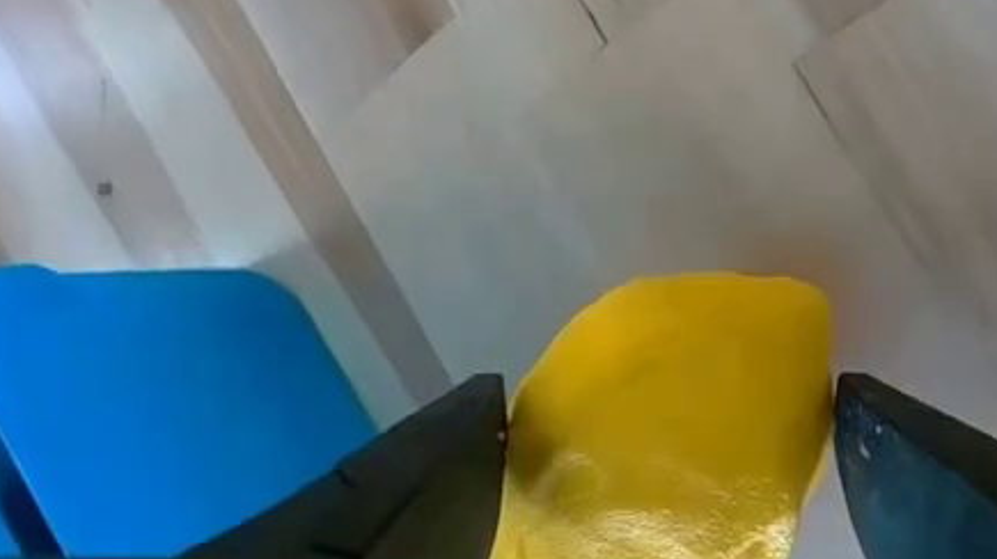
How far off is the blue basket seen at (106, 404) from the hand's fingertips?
about 9 centimetres
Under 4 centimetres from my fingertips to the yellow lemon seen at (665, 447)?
yes
